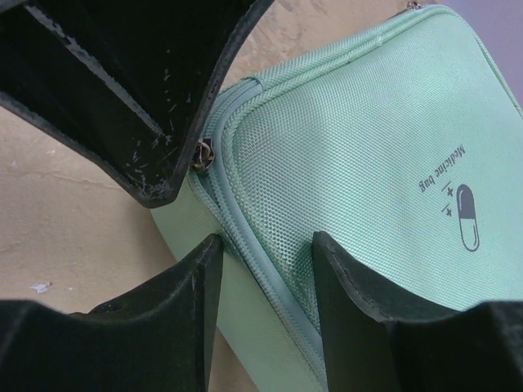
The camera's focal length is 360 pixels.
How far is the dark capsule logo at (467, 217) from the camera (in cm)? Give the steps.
Actual size ≈ 3.9 cm
Edges: (463, 184), (471, 251)
Size in pixels = √((471 - 463)² + (251 - 184)²) = 67 px
Distance = focal length × actual size / size in pixels = 360 × 3.9 / 67 = 21.0 cm
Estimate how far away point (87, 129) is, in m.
0.10
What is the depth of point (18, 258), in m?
0.17
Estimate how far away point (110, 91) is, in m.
0.09
